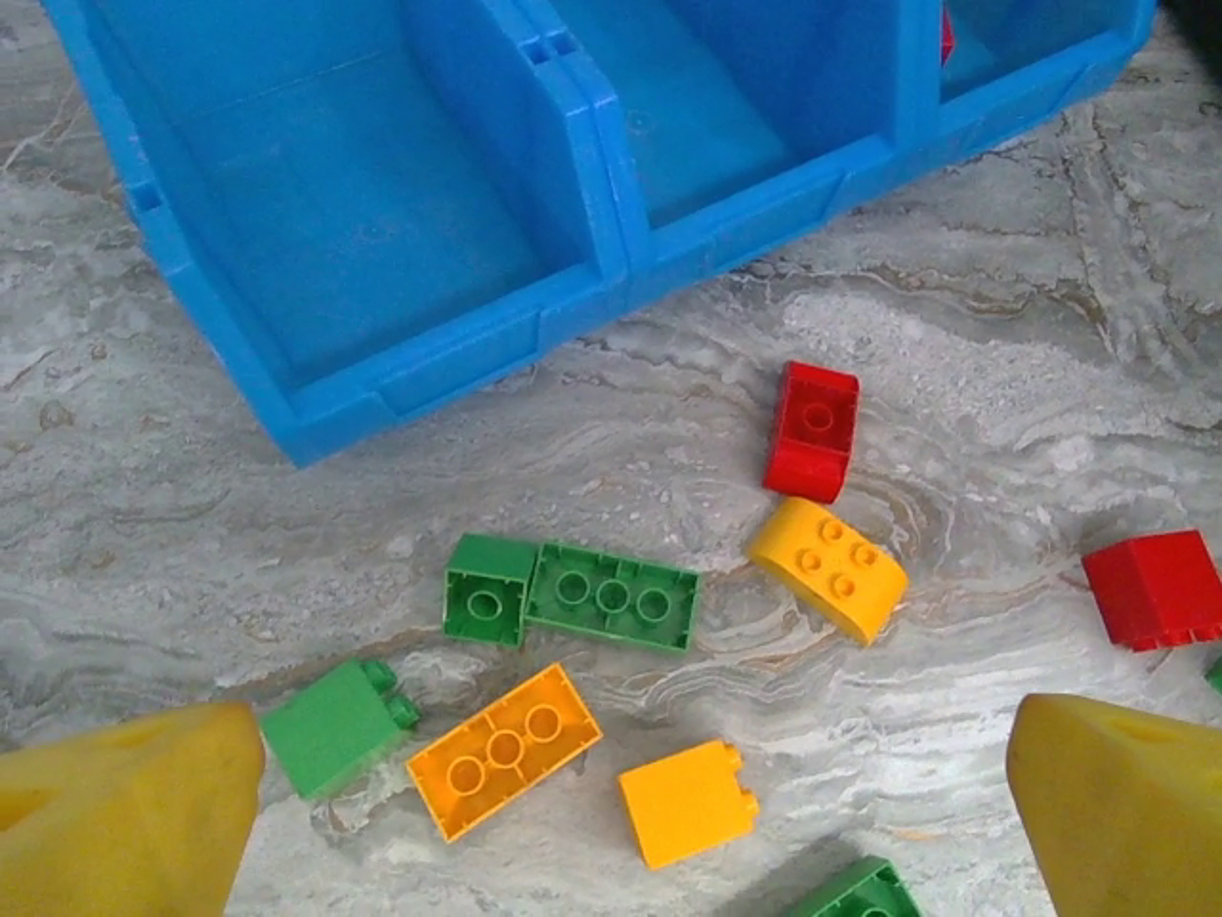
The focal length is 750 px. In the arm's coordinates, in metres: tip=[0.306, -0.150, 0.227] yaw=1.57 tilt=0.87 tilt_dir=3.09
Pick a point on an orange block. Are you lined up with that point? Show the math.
Orange block: at (482, 765)
Where the gripper would land if lowered straight down: (600, 780)
Offset right in the image ≈ -0.043 m
Offset up in the image ≈ 0.004 m
Image right, in the arm's axes = (cos(yaw), sin(yaw)) = (cos(1.57), sin(1.57)) = (0.001, 1.000)
Image up, in the arm's axes = (-sin(yaw), cos(yaw)) = (-1.000, 0.001)
Move = offset right × image right + offset up × image up = -0.043 × (0.001, 1.000) + 0.004 × (-1.000, 0.001) = (-0.004, -0.043) m
Goal = tip + move = (0.306, -0.150) + (-0.004, -0.043) = (0.302, -0.193) m
Length of the move = √((-0.004)² + (-0.043)²) = 0.043 m
Lined up (within 0.02 m)? 0.043 ≥ 0.02, so no
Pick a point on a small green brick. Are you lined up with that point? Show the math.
Small green brick: at (489, 568)
Where the gripper would land if lowered straight down: (600, 780)
Offset right in the image ≈ -0.044 m
Offset up in the image ≈ 0.073 m
Image right, in the arm's axes = (cos(yaw), sin(yaw)) = (cos(1.57), sin(1.57)) = (0.001, 1.000)
Image up, in the arm's axes = (-sin(yaw), cos(yaw)) = (-1.000, 0.001)
Move = offset right × image right + offset up × image up = -0.044 × (0.001, 1.000) + 0.073 × (-1.000, 0.001) = (-0.073, -0.044) m
Goal = tip + move = (0.306, -0.150) + (-0.073, -0.044) = (0.233, -0.194) m
Length of the move = √((-0.073)² + (-0.044)²) = 0.085 m
Lined up (within 0.02 m)? 0.085 ≥ 0.02, so no
